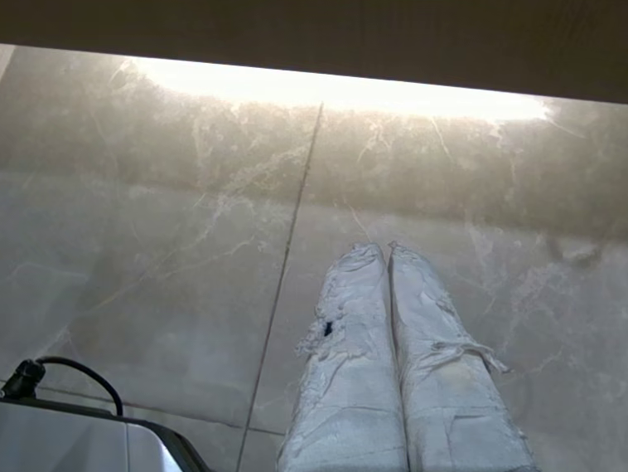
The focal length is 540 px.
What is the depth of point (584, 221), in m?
0.758
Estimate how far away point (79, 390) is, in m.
0.723
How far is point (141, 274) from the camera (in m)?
0.776
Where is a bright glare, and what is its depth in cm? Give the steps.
Position in the image: (243, 84)
Edge pixels: (138, 74), (548, 112)
Span in pixels = sqrt((548 - 138)^2 + (112 - 74)^2) = 412 px
Actual span ≈ 67.3 cm
Distance from the camera = focal length * actual span / span in pixels = 540 * 67.3 / 412 = 88.2 cm
